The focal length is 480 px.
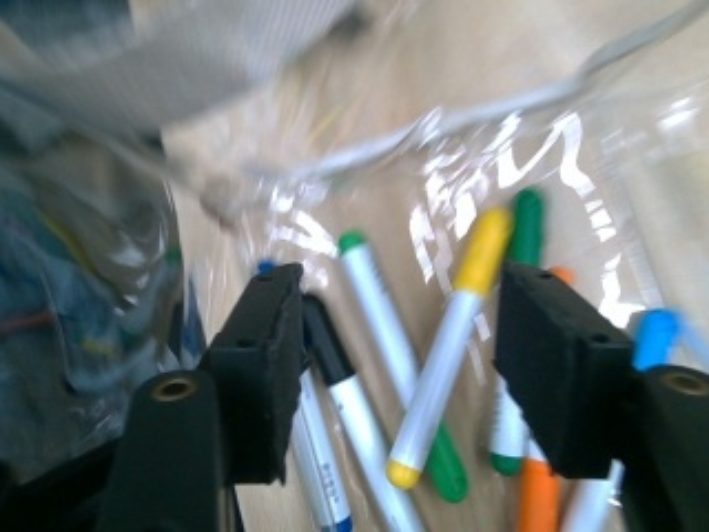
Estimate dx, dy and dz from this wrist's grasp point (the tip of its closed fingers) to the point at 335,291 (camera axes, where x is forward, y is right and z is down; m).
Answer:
(0.133, -0.020, 0.006)

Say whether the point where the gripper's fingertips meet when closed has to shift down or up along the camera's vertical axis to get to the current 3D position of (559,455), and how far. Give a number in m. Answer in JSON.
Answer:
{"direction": "down", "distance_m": 0.024}

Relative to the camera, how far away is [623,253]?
0.777 ft

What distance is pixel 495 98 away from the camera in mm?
254

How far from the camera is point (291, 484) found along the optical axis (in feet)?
0.769

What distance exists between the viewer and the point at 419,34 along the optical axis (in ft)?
0.863

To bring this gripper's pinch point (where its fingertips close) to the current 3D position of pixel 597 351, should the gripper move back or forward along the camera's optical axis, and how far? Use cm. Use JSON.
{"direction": "back", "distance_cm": 4.2}

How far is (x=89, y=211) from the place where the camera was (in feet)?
0.917

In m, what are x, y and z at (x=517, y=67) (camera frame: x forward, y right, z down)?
(0.255, 0.087, -0.106)

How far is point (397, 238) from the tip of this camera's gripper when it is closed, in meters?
0.136

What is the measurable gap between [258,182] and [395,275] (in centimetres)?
8.7

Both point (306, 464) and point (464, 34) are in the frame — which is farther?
point (464, 34)

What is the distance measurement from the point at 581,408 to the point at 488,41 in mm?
238

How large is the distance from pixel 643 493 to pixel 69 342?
28.9 centimetres

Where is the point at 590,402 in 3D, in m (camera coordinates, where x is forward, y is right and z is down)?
(0.072, 0.036, 0.021)

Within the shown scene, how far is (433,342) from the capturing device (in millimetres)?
229

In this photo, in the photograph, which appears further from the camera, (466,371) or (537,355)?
(466,371)

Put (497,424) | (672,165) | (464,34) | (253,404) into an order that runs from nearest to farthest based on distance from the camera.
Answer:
(253,404) → (497,424) → (672,165) → (464,34)

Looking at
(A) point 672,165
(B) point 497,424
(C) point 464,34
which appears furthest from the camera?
(C) point 464,34

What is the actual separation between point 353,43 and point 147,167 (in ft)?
0.433

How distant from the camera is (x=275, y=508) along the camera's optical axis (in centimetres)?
23.4

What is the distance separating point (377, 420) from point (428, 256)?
3.31 inches

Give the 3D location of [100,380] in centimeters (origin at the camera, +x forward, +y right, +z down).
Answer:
(27.1, -14.2, 6.4)

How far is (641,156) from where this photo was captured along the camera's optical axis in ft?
0.794

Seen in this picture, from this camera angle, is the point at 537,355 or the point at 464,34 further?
the point at 464,34

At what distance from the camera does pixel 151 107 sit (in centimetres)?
9.7

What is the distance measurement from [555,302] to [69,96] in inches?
3.78
